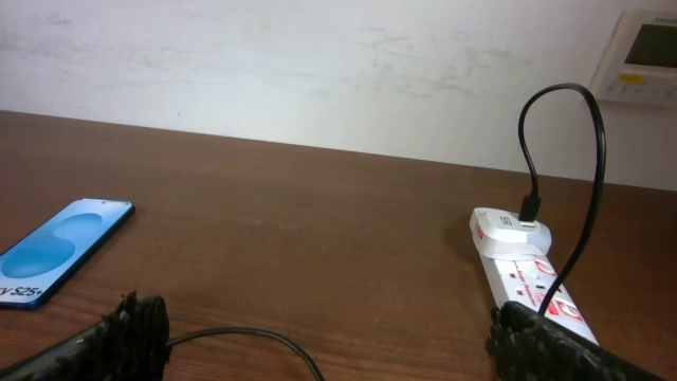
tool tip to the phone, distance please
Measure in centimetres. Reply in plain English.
36.4 cm, roughly.
